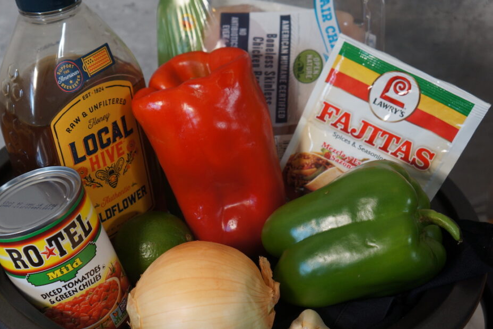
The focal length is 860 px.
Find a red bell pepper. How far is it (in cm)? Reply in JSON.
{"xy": [214, 143], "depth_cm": 54.7}
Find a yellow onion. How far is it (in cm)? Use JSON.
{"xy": [203, 304], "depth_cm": 47.1}
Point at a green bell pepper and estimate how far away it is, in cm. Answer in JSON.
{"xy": [357, 239], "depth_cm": 50.7}
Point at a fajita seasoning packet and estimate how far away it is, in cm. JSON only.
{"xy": [378, 120], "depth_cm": 57.7}
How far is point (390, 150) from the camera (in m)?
0.578
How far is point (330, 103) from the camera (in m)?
0.589
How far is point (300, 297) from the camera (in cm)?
52.1
